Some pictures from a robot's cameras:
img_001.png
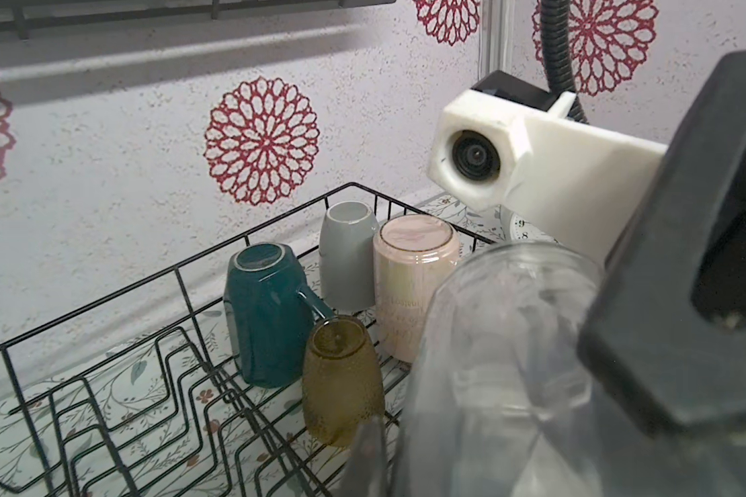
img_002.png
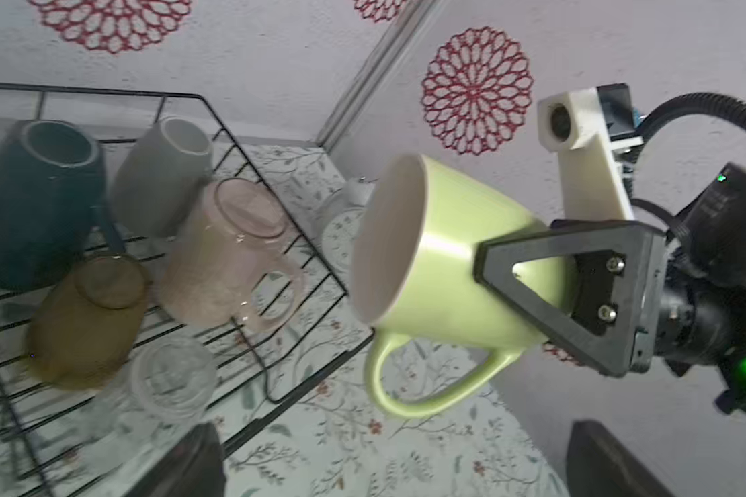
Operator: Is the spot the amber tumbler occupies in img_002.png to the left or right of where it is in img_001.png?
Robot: Left
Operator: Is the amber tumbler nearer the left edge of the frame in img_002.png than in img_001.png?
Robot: Yes
